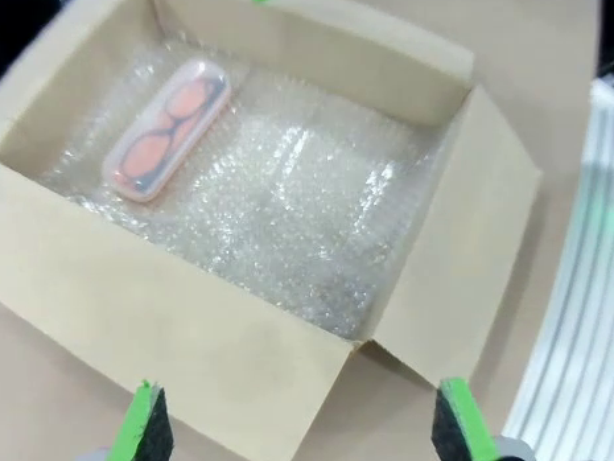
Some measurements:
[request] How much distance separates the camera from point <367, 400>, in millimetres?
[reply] about 393 mm
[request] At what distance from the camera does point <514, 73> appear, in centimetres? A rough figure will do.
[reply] about 54 cm
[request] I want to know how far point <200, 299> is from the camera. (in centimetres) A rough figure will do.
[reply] about 33 cm
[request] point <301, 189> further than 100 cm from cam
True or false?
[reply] false
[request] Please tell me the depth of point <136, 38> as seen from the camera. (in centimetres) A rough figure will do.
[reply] about 48 cm
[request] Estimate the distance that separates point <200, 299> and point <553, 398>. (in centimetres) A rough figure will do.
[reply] about 48 cm
